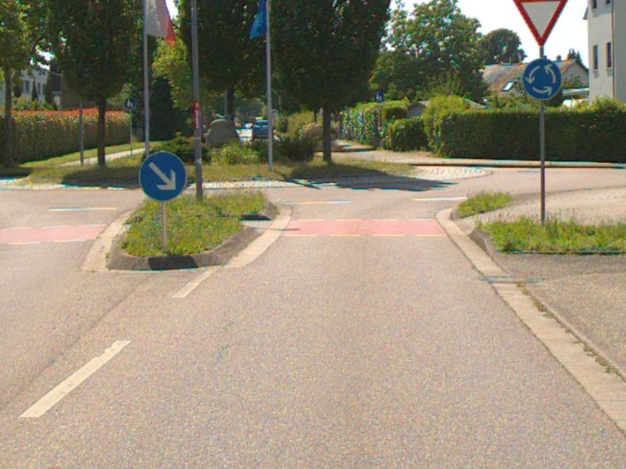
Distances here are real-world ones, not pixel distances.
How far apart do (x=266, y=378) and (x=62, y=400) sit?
1.44 meters

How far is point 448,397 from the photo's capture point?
28.1 ft

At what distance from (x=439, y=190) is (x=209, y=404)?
2683 centimetres

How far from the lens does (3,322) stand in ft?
40.4

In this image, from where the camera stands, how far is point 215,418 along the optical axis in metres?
8.06

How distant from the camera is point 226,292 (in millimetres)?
14140

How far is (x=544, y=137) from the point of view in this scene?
58.5 meters

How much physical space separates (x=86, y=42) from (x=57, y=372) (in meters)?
34.1

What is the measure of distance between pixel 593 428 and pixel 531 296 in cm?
642

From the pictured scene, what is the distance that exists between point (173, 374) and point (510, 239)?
34.8 feet

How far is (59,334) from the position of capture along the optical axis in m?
11.3

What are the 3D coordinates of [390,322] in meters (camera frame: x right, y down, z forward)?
(0.65, 0.70, 11.99)

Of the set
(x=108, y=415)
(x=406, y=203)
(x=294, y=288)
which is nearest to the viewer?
(x=108, y=415)

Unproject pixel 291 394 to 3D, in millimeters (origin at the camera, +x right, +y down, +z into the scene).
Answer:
(-129, 921, 8763)

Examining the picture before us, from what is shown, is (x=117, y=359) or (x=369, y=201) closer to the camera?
(x=117, y=359)

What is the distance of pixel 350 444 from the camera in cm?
727

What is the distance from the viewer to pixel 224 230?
788 inches

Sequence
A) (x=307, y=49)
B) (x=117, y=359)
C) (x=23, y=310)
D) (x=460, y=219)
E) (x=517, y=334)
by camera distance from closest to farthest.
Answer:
(x=117, y=359) < (x=517, y=334) < (x=23, y=310) < (x=460, y=219) < (x=307, y=49)

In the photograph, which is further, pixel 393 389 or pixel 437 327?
pixel 437 327

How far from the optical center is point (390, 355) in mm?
10229

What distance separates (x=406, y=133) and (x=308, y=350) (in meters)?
62.4

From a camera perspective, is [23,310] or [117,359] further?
[23,310]

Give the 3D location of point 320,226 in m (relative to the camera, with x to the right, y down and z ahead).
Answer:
(0.14, -0.14, 24.54)
